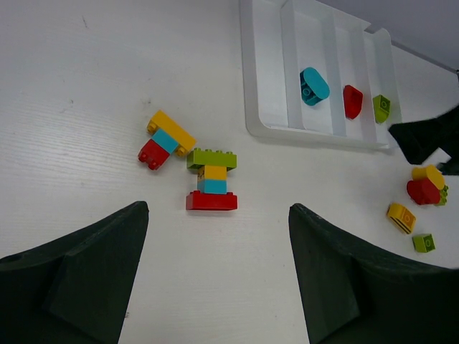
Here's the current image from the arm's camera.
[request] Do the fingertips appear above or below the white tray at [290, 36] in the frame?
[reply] Below
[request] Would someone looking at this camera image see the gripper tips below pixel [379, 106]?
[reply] Yes
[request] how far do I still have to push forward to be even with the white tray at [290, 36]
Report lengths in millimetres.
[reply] 424 millimetres
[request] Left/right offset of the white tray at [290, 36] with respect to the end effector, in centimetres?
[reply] Right by 11.7 centimetres
